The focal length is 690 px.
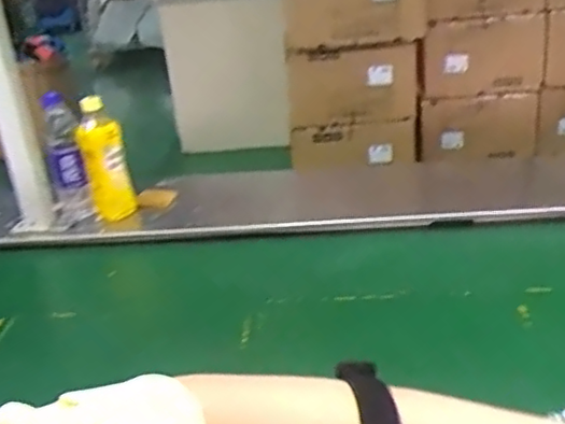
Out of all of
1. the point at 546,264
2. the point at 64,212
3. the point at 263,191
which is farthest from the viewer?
the point at 263,191

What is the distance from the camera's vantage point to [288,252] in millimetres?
1160

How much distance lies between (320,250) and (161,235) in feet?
0.90

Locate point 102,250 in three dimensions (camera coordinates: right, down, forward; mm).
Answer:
(-311, 66, 1204)

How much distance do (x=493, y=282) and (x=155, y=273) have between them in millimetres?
545

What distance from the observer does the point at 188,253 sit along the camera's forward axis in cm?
117.2

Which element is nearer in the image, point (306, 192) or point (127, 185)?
point (127, 185)

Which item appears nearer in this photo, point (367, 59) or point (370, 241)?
point (370, 241)

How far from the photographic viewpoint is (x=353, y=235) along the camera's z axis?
1.15 meters

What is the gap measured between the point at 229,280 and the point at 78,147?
0.35 meters

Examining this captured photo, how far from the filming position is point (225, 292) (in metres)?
1.16

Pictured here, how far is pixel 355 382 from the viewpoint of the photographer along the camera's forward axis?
343 millimetres

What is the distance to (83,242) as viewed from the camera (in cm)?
122.3

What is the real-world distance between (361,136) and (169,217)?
1709 mm

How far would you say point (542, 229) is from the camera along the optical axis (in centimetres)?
110.3

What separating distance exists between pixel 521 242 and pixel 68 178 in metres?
0.78

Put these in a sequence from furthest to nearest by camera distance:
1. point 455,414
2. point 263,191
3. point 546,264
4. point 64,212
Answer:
point 263,191 → point 64,212 → point 546,264 → point 455,414

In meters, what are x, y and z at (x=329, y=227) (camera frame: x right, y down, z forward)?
(0.080, 0.026, 1.165)

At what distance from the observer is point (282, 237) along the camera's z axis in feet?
3.84

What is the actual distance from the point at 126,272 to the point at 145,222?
12.7 cm

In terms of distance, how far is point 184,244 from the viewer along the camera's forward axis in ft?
3.85

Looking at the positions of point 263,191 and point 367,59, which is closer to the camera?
point 263,191

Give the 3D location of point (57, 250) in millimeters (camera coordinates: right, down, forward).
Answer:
(-401, 68, 1242)
